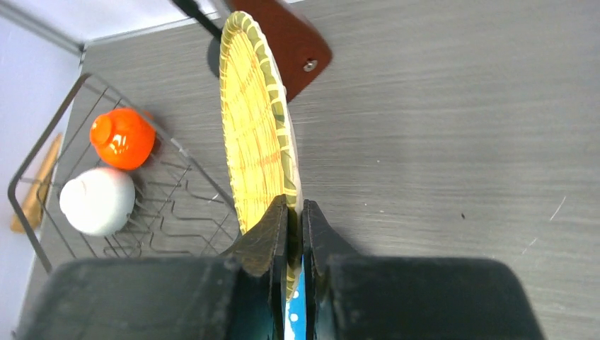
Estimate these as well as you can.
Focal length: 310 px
Tell me the distance from the viewpoint to the point at (x=210, y=251). In cm, please. 46 cm
How much further away from here is the point at (x=55, y=243) than the point at (x=338, y=49) in cm? 15 cm
Report the depth value at the point at (x=262, y=105). In cm, please. 18 cm
Between the point at (x=39, y=70) and the point at (x=557, y=210), which is further from where the shot was taken? the point at (x=39, y=70)
Looking at this photo, what's the depth of the point at (x=509, y=253) in cm? 32 cm
How far is the point at (x=338, y=49) to the point at (x=557, y=210) in cm? 33 cm
